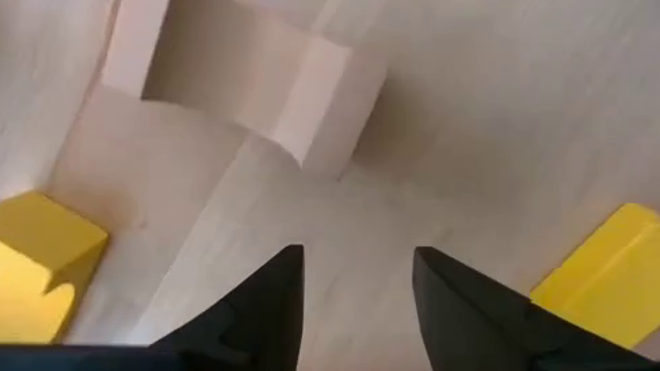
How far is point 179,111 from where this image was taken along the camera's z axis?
5.19 inches

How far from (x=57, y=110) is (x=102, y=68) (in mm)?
21

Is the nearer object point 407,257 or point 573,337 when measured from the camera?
point 573,337

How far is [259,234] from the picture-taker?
0.141 meters

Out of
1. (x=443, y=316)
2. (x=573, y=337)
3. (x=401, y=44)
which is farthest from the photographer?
(x=401, y=44)

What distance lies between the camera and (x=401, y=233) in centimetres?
13.9

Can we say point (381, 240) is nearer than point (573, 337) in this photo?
No

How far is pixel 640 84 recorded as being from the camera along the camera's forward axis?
12.5 centimetres

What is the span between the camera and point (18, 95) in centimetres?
13.2

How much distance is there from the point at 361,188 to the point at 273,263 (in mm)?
50

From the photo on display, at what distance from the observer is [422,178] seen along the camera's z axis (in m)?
0.134

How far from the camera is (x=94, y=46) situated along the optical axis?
0.128 meters

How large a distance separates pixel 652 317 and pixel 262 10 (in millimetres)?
139

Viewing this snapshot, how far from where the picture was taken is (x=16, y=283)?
11.7 centimetres

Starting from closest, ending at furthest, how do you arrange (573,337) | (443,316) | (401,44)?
(573,337), (443,316), (401,44)

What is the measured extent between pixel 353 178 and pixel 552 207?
6.0 centimetres

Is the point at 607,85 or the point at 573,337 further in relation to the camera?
the point at 607,85

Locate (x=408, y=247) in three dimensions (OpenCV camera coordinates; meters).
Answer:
(0.025, 0.019, 0.140)

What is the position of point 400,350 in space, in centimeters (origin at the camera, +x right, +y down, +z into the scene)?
(2.4, 5.6, 14.9)

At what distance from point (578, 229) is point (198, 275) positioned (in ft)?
0.397

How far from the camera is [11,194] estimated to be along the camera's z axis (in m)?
0.141

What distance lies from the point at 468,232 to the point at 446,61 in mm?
52

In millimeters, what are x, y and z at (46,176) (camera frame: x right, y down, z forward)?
(-93, -3, 139)
